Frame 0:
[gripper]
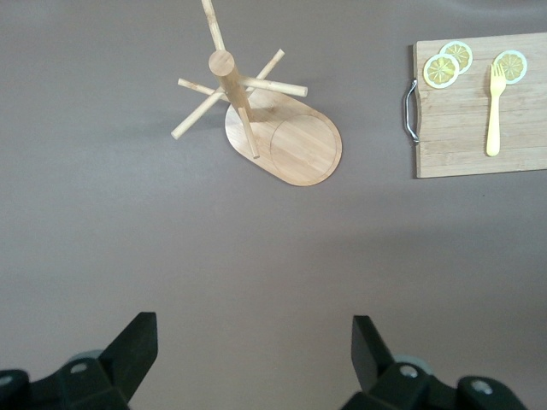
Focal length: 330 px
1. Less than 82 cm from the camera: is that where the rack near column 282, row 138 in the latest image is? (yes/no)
yes
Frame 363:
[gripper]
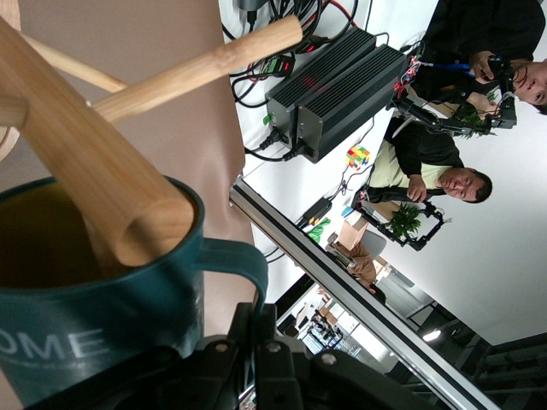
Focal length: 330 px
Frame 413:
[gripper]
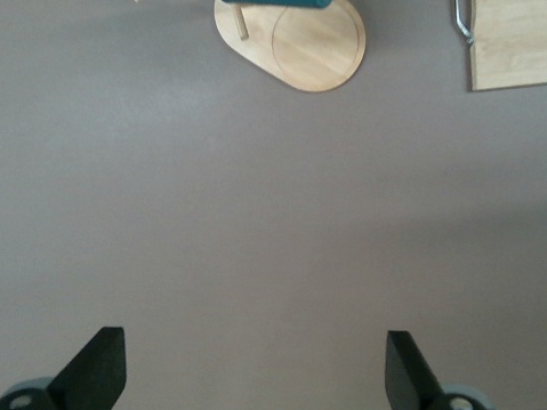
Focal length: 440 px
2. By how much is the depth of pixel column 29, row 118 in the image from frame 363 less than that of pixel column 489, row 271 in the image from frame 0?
53 cm
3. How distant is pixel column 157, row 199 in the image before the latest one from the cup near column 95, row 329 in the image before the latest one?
4 cm
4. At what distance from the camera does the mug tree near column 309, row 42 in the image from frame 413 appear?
60 cm
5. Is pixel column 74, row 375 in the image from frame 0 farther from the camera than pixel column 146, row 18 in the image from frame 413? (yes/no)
no
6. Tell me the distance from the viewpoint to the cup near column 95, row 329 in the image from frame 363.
10 cm
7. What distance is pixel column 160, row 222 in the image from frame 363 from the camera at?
9 cm
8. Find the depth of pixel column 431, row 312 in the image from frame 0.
64 cm
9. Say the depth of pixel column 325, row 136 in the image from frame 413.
63 cm
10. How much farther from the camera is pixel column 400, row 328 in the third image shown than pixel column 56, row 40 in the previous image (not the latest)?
37 cm
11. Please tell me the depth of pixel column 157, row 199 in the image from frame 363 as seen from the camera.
9 cm
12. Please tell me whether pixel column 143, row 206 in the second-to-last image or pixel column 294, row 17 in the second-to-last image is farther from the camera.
pixel column 294, row 17 in the second-to-last image
